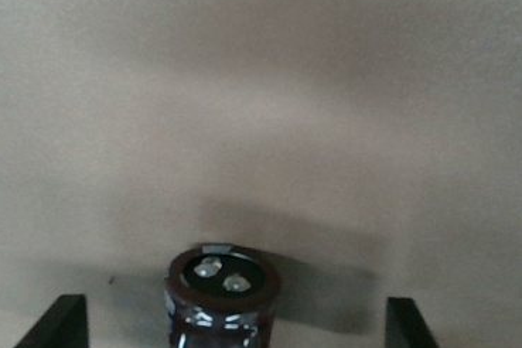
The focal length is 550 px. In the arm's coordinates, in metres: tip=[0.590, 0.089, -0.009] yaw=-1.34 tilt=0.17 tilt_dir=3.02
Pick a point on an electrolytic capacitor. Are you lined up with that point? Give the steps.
Electrolytic capacitor: pixel (224, 287)
Going straight down, the gripper lands at: (236, 330)
Error right in the image ≈ 0.000 m
Error up in the image ≈ 0.028 m
Image right, in the arm's axes = (cos(yaw), sin(yaw)) = (cos(-1.34), sin(-1.34)) = (0.229, -0.973)
Image up, in the arm's axes = (-sin(yaw), cos(yaw)) = (0.973, 0.229)
Move = error right × image right + error up × image up = 0.000 × (0.229, -0.973) + 0.028 × (0.973, 0.229) = (0.027, 0.006) m
New position = tip + move = (0.590, 0.089) + (0.027, 0.006) = (0.617, 0.095) m
Length of the move = √(0.027² + 0.006²) = 0.028 m
Lined up (within 0.02 m)? 0.028 ≥ 0.02, so no
